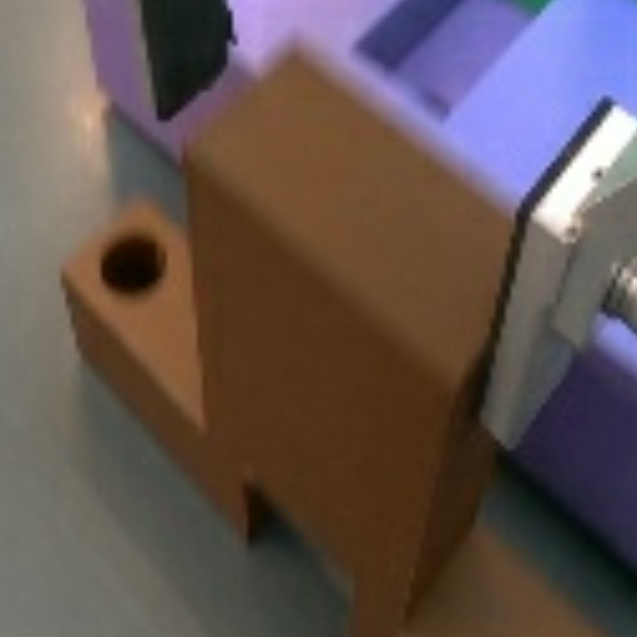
Query: Tell me how far into the scene the upright block near (366, 133) sits, measured from the camera. Measure in millimetres. Answer in a sentence.
Result: The depth at the upright block near (366, 133) is 141 millimetres.
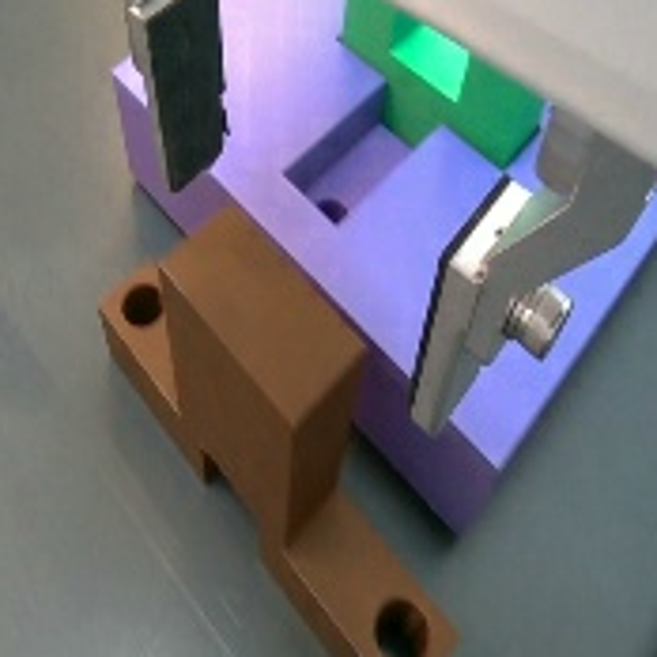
Query: Tell me how far into the scene the green bracket near (424, 62) sits, measured from the camera. Measure in millimetres. Answer in a sentence.
Result: The depth at the green bracket near (424, 62) is 296 millimetres.
